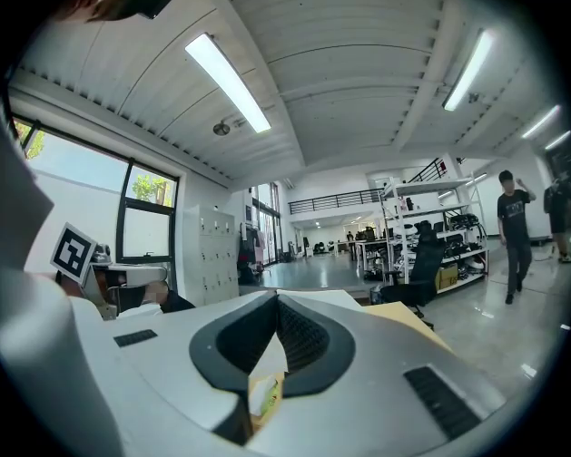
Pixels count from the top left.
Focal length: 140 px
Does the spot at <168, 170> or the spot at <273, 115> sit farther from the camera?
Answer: The spot at <168, 170>.
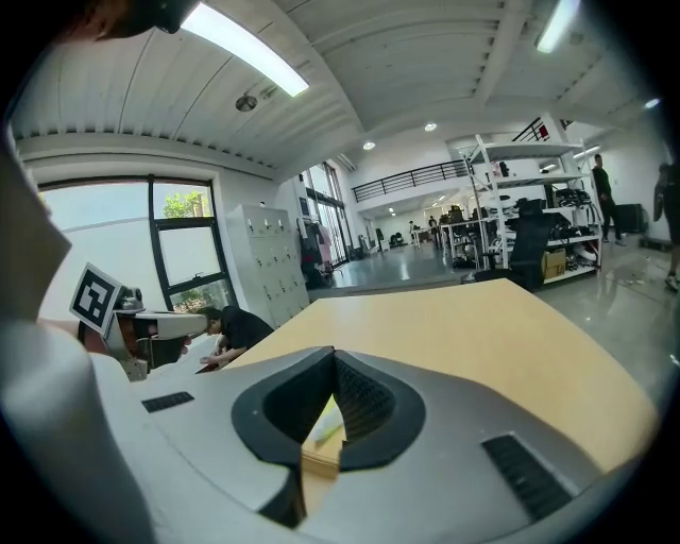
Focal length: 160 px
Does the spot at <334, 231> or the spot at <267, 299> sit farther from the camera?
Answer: The spot at <334, 231>.
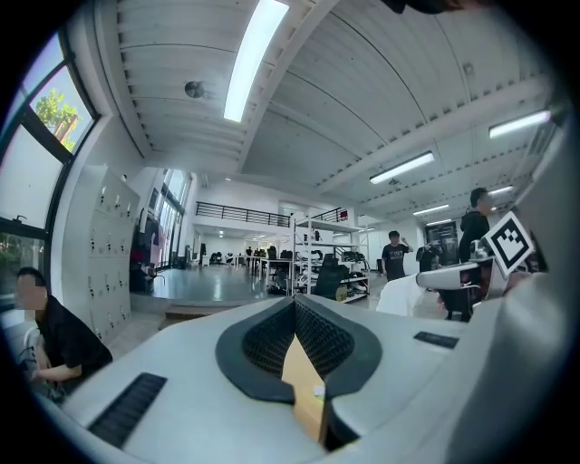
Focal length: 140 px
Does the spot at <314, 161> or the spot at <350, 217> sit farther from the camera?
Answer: The spot at <350, 217>.
